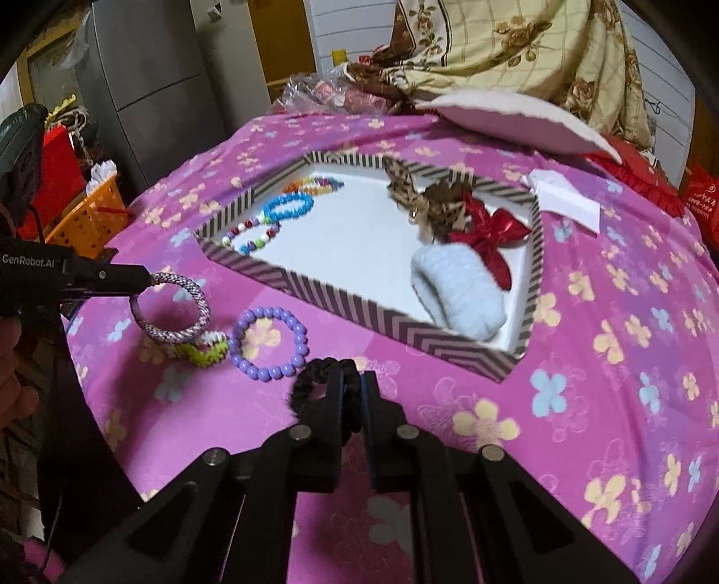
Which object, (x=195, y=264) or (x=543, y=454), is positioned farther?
(x=195, y=264)

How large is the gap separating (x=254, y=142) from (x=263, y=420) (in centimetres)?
68.2

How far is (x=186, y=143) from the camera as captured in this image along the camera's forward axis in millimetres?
1038

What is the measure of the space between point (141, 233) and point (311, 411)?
0.489 meters

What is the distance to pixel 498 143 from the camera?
448 mm

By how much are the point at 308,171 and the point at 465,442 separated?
0.406 m

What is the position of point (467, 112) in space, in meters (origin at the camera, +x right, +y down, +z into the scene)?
(0.226, -0.365, 0.384)

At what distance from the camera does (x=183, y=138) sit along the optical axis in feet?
3.310

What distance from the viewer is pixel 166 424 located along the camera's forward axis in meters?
0.173

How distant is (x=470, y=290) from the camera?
0.168 m

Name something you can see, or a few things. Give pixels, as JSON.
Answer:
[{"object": "pink cloth", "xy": [606, 359]}, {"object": "purple bead bracelet", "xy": [269, 343]}, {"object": "silver woven bracelet", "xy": [173, 308]}, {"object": "black scrunchie", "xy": [314, 373]}]

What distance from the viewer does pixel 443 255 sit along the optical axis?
0.184 meters

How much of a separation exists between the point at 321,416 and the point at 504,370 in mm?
124

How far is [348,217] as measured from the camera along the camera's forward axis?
30.3 cm

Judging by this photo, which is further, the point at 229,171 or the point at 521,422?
the point at 229,171

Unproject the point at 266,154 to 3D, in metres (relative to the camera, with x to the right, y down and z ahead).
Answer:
(-0.179, -0.339, 0.524)

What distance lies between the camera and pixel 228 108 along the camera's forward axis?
1.299 m

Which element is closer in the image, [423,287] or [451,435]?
[451,435]
